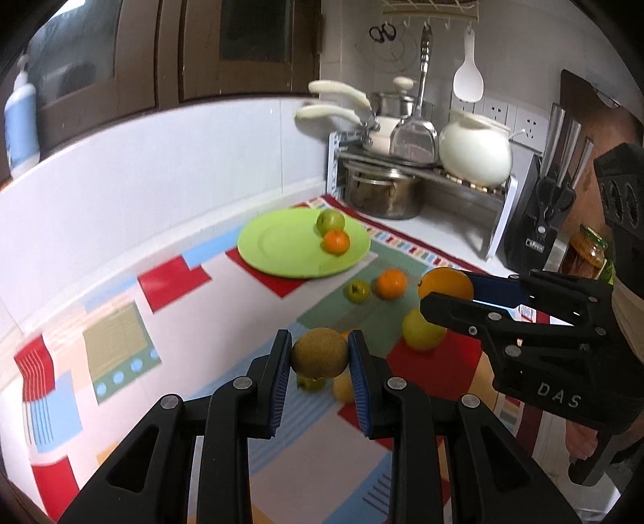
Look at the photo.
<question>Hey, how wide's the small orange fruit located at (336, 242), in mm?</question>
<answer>My estimate is 43 mm.</answer>
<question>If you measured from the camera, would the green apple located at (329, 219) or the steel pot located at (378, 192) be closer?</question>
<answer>Going with the green apple.</answer>
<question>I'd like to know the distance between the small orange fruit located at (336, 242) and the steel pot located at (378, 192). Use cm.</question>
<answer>I'd say 18.7 cm.</answer>
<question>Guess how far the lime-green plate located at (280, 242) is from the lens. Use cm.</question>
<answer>42.2 cm or so.</answer>
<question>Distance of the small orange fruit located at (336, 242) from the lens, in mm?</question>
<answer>That's 378 mm.</answer>
